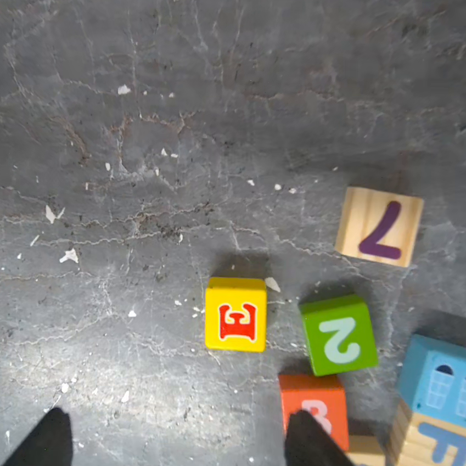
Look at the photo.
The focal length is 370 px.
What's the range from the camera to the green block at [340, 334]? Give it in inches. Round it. Roughly 7 in
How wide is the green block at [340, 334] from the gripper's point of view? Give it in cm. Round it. Roughly 3 cm
